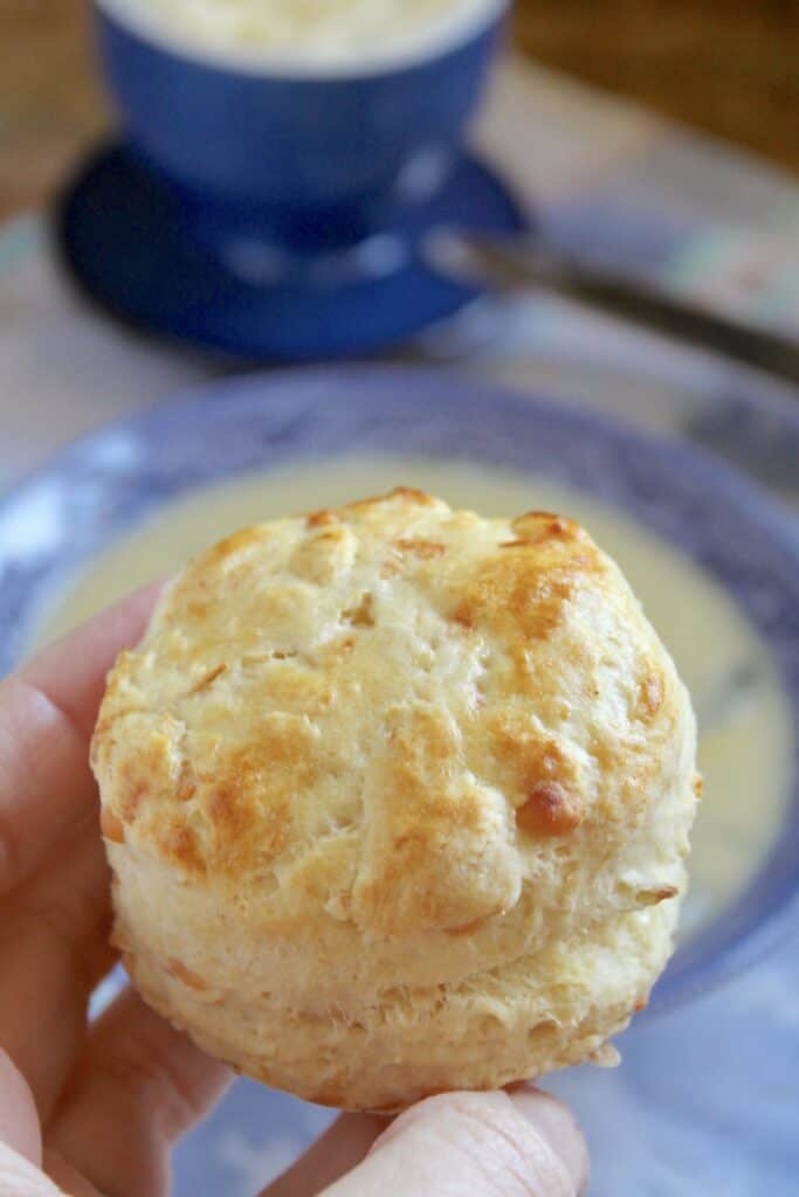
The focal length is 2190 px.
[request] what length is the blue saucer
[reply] 0.143 m
